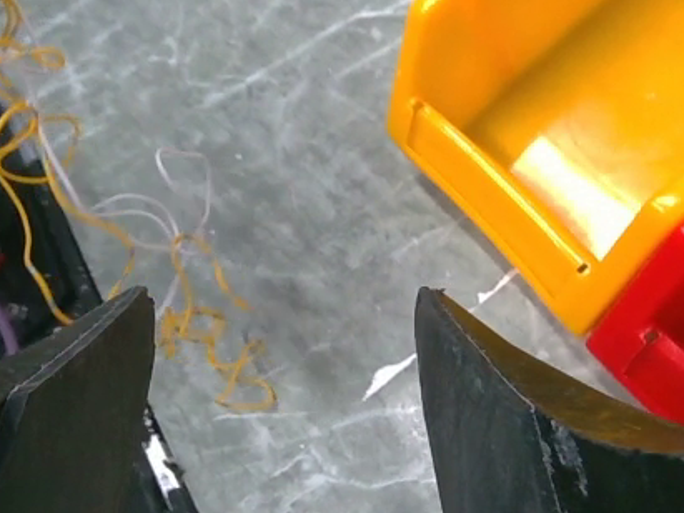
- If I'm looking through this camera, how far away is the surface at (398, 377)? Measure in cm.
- 29.0 cm
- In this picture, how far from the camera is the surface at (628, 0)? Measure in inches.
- 11.2 in
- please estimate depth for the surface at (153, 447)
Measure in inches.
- 13.2 in
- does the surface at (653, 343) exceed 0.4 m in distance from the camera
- No
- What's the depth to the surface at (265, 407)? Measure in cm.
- 31.5 cm
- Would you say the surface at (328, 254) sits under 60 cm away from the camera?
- Yes
